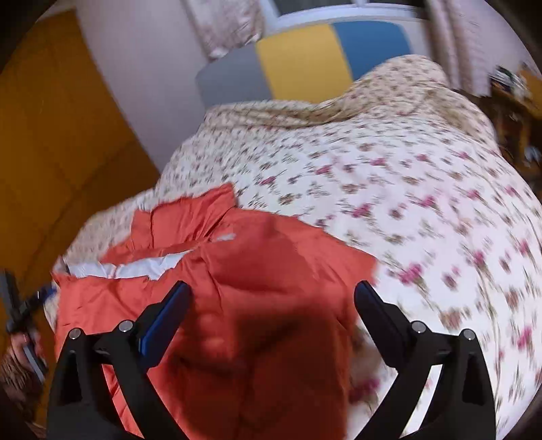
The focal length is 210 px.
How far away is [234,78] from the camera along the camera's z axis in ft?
2.731

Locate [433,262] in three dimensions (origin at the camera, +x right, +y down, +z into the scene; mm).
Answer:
(177, 37, 176)

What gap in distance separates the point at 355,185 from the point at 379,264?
0.143 meters

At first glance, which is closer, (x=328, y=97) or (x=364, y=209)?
(x=364, y=209)

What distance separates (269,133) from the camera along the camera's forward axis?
0.896 metres

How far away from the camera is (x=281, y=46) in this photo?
2.305ft

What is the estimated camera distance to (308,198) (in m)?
0.316

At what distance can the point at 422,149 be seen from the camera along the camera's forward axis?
30.2cm

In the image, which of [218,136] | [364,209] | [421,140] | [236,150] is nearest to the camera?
[364,209]

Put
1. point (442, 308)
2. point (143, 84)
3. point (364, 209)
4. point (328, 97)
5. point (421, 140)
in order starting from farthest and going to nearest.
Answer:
point (143, 84)
point (328, 97)
point (421, 140)
point (364, 209)
point (442, 308)

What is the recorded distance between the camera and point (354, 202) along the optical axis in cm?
27.8

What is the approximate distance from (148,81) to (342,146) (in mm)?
1582

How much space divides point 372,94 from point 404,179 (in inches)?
28.78

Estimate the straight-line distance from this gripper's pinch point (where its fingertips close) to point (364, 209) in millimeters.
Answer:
194

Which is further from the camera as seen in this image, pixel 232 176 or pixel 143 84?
pixel 143 84

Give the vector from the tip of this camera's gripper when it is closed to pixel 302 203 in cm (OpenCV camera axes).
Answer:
(4.7, -7.2, 18.2)

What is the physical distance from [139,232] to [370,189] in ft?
1.351

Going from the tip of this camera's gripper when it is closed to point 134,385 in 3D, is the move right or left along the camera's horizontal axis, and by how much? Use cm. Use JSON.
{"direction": "left", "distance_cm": 4.0}

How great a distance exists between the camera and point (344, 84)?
740 millimetres

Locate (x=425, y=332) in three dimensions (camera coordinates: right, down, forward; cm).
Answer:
(6.3, 4.2, 6.0)

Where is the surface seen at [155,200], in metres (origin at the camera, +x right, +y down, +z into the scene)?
(-0.315, -0.077, 0.521)

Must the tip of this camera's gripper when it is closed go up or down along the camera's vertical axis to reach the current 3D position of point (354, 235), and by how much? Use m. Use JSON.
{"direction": "up", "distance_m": 0.028}

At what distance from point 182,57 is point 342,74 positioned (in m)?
1.040

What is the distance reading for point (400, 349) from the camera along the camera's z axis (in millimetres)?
61

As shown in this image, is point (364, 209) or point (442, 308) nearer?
point (442, 308)

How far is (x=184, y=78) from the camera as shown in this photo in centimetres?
108.9

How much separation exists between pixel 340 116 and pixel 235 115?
49.4 cm
